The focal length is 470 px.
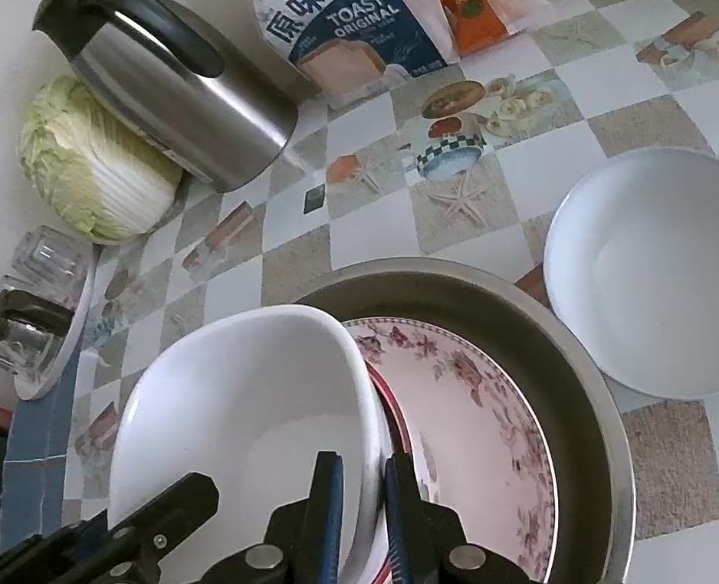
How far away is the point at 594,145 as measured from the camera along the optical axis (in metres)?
0.260

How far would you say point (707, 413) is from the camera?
0.169 m

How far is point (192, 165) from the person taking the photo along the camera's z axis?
435 millimetres

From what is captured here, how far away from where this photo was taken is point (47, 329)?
53.5cm

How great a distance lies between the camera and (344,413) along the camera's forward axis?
0.570 ft

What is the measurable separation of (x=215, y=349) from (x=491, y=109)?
0.858ft

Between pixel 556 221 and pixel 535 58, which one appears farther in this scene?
pixel 535 58

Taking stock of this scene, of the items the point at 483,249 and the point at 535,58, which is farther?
the point at 535,58

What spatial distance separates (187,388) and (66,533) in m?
0.079

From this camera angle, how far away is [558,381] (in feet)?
0.543

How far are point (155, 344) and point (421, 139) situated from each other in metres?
0.305

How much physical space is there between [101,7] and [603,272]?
411mm

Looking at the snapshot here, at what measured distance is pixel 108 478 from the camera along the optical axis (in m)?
0.387

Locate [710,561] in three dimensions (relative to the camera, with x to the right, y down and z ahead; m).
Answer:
(0.156, 0.112, 0.137)

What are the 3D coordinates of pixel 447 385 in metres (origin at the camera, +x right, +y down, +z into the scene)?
(0.040, 0.042, 0.208)

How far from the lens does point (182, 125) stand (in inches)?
15.47

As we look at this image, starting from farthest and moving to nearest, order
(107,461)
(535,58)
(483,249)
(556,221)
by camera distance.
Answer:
1. (107,461)
2. (535,58)
3. (483,249)
4. (556,221)

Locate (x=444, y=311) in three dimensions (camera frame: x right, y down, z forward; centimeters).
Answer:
(3.8, 0.9, 20.8)

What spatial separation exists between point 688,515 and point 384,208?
0.886 ft

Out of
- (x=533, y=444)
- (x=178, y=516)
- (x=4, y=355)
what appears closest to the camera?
(x=178, y=516)

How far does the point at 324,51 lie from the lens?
356 millimetres

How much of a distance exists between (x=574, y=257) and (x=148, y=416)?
0.194 meters

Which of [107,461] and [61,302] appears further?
[61,302]
